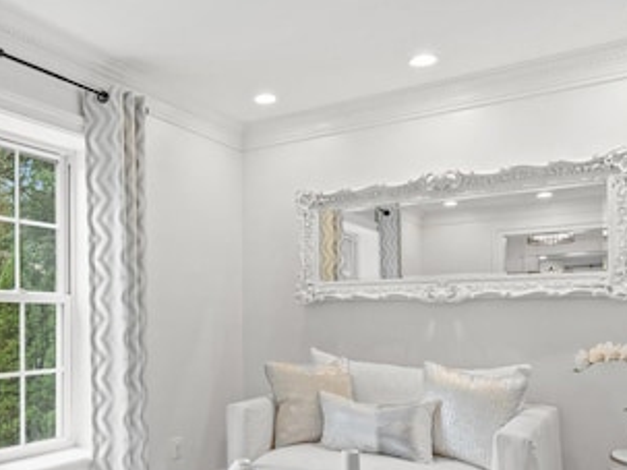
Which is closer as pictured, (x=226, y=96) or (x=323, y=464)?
(x=323, y=464)

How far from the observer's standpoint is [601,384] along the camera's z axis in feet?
11.2

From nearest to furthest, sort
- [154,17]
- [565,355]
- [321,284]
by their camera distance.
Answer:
[154,17]
[565,355]
[321,284]

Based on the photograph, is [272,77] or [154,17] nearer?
[154,17]

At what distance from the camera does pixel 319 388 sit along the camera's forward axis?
354cm

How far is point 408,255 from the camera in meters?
3.96

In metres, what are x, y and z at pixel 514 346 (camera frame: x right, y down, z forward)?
(1.07, 0.63, 3.62)

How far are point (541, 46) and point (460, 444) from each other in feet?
6.69

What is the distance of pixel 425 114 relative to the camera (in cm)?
402

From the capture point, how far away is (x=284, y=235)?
434cm

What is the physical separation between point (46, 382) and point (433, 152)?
2618mm

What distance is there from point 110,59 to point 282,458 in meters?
2.30

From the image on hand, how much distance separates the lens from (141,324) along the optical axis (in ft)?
10.8

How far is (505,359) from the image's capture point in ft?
11.9

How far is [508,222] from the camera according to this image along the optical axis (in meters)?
3.72

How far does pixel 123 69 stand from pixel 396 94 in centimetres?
165

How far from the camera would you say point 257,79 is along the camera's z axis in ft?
12.2

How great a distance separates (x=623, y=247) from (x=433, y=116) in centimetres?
126

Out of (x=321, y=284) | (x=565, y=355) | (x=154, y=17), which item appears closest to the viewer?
(x=154, y=17)

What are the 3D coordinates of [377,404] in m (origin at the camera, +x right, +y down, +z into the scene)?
(0.33, 0.93, 3.43)

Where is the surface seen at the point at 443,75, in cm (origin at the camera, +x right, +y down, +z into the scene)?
(70, -88, 384)

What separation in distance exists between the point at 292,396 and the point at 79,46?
7.16 ft

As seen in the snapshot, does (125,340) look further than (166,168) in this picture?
No
